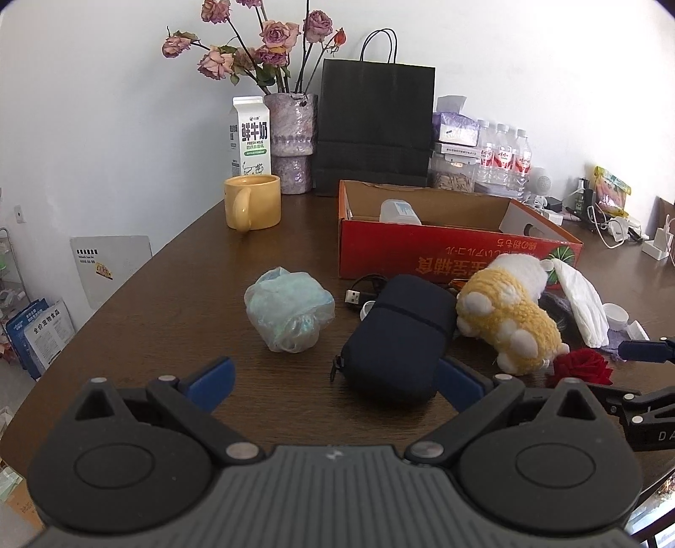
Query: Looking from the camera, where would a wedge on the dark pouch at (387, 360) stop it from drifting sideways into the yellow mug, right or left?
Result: left
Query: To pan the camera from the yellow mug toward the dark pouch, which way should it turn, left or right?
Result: right
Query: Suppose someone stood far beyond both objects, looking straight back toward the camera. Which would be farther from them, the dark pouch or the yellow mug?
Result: the dark pouch
